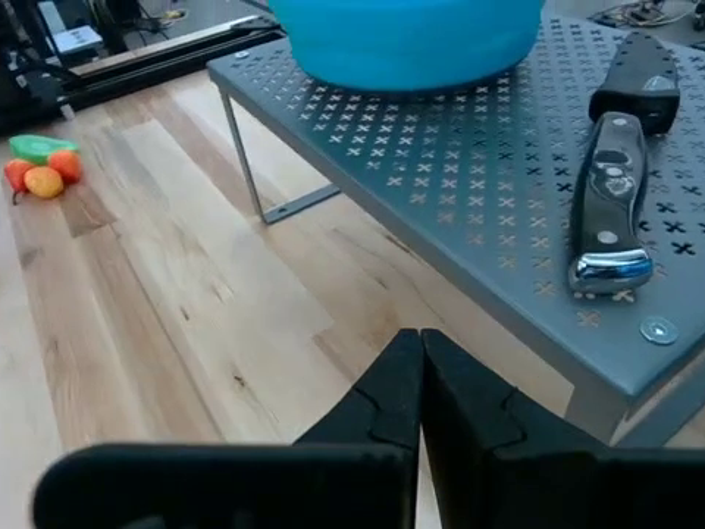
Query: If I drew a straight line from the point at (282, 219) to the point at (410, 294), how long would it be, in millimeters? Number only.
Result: 143
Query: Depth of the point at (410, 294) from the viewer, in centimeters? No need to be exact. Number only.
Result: 33
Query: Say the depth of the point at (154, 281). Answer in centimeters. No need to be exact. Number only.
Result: 38
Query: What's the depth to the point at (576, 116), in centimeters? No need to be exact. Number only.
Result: 22
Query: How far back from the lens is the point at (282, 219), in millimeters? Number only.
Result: 415
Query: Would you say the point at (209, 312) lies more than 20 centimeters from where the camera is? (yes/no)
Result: yes
